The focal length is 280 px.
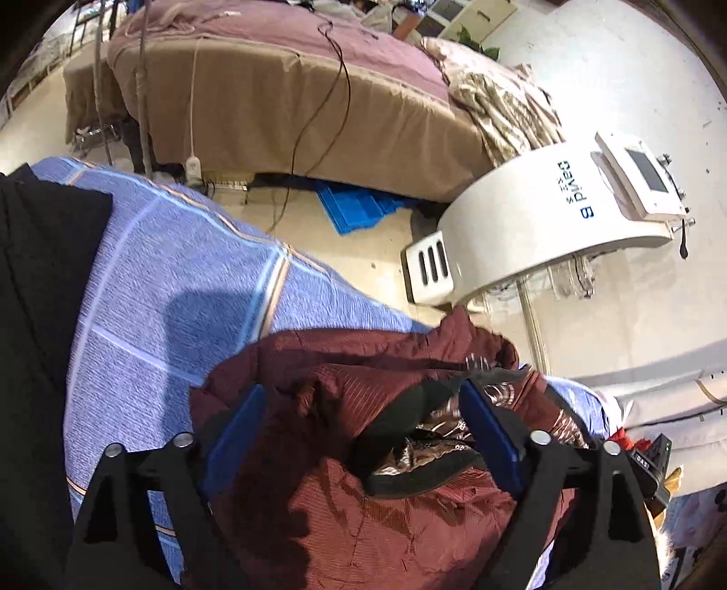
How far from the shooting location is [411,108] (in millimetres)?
684

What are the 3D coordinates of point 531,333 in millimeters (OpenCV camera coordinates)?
(809, 130, 1165)

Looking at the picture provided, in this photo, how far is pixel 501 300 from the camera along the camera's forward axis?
4.425ft

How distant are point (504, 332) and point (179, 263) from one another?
1430 mm

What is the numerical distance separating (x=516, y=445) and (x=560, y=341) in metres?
1.279

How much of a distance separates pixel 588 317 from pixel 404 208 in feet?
3.360

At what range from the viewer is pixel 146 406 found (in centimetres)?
19.0

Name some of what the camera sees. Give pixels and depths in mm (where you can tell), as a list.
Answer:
- flattened blue crate (358, 204): 1170 mm
- white machine (536, 213): 667 mm
- black garment (36, 317)

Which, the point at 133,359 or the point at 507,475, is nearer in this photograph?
the point at 507,475

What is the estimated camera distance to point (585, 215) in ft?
1.816

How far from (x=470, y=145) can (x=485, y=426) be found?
104.9 cm

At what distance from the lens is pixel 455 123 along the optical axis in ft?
2.449

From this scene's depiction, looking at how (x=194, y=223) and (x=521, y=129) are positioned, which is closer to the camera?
(x=194, y=223)

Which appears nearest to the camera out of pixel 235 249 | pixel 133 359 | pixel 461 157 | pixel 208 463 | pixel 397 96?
pixel 208 463

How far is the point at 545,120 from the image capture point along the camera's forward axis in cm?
72.4

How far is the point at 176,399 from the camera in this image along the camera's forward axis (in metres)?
0.206

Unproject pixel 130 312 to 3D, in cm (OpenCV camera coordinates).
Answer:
(-22.3, 0.6, 20.1)

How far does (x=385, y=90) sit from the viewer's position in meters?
0.618
